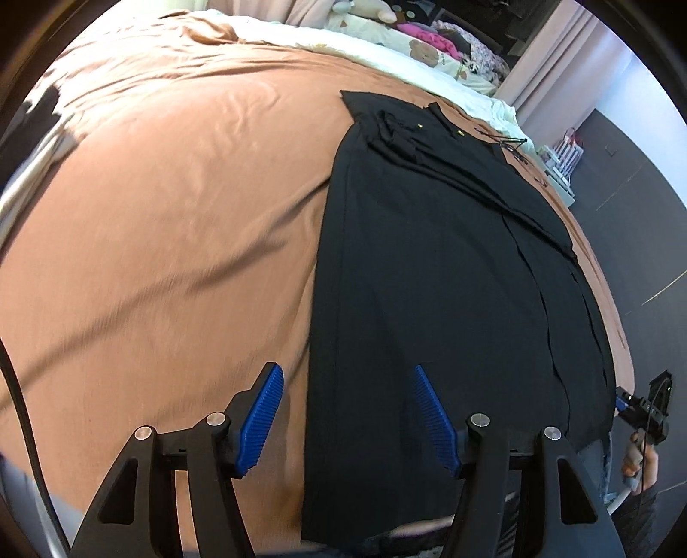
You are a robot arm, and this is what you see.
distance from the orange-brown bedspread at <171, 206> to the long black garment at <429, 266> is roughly 0.209 m
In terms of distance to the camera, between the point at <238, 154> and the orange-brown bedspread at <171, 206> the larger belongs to the point at <238, 154>.
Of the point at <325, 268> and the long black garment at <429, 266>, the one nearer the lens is the point at <325, 268>.
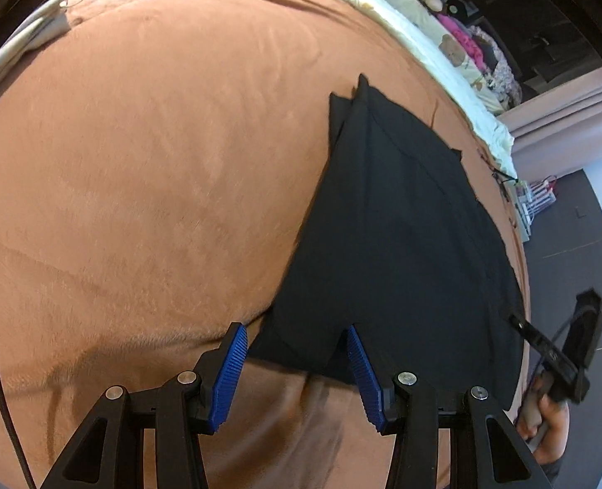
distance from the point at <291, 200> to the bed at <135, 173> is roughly 0.093 m
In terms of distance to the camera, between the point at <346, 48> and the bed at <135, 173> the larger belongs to the point at <346, 48>.
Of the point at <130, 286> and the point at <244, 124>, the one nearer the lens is the point at <130, 286>.
